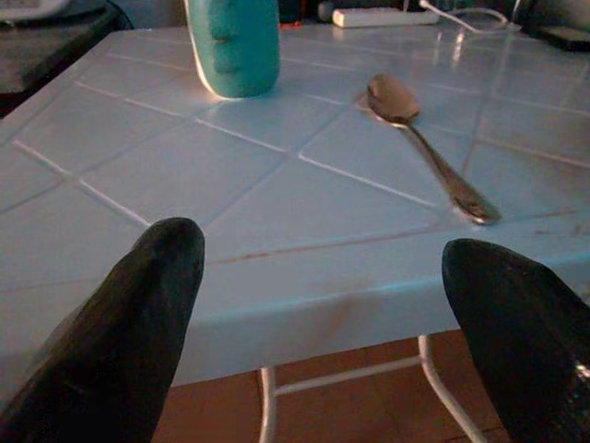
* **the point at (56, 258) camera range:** 17.7 cm.
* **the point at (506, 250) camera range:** 8.7 cm.
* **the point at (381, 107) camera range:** 29.7 cm.
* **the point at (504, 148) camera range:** 26.0 cm.
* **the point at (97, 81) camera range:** 42.6 cm.
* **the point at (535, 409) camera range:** 6.5 cm.
